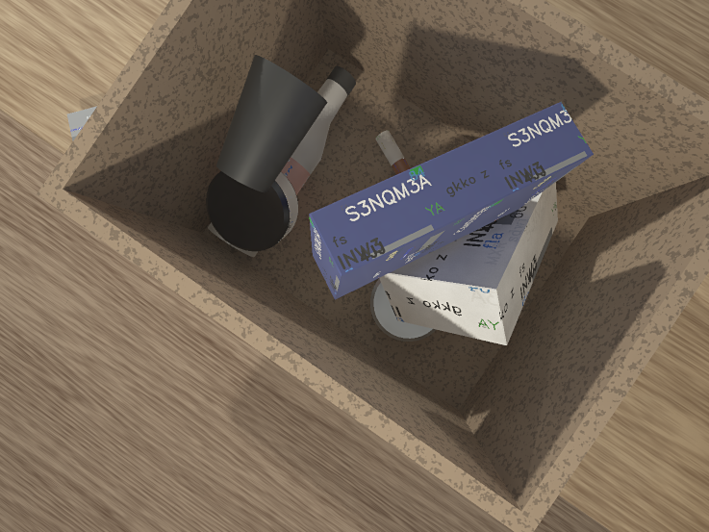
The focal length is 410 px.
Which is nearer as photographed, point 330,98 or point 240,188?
point 240,188

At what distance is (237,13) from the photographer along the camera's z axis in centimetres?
33.3

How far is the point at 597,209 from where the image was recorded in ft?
1.45

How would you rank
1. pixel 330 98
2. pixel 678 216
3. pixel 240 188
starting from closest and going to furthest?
1. pixel 678 216
2. pixel 240 188
3. pixel 330 98

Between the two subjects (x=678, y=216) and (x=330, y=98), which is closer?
(x=678, y=216)

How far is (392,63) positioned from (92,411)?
1.29 m

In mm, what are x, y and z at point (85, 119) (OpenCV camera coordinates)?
(-320, -174, 495)

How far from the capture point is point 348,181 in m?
0.49

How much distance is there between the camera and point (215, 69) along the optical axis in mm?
350

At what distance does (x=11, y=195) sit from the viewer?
4.148 feet

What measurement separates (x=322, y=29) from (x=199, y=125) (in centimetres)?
19.6

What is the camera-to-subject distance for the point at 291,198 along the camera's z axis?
15.50 inches

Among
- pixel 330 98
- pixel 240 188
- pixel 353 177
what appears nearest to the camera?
pixel 240 188

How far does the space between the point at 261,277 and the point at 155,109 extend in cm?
20.5

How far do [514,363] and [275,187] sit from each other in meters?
0.29

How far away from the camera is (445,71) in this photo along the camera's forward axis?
390mm

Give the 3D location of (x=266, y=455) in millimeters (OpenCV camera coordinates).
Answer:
(-251, 546, 1163)

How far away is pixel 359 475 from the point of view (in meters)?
1.14

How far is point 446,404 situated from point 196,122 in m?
0.39

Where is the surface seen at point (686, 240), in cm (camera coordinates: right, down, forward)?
(22.7, -1.8, 27.1)

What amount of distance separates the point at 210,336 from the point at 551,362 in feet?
3.44

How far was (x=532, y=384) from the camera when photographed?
343 mm
